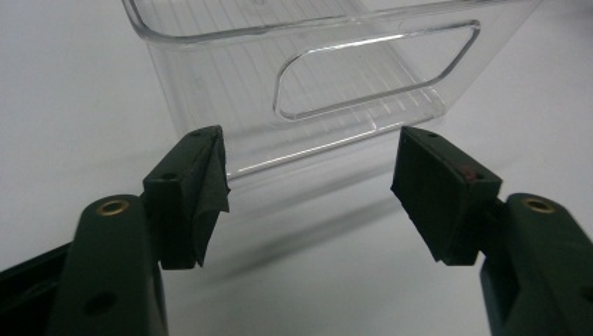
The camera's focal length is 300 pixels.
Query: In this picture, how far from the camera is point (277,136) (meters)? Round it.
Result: 0.16 m
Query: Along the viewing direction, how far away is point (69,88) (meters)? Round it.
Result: 0.16 m
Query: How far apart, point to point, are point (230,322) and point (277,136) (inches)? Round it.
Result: 3 in
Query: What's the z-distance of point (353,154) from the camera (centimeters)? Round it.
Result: 16 cm
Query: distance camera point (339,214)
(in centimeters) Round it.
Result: 14 cm
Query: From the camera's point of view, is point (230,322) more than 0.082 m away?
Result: yes
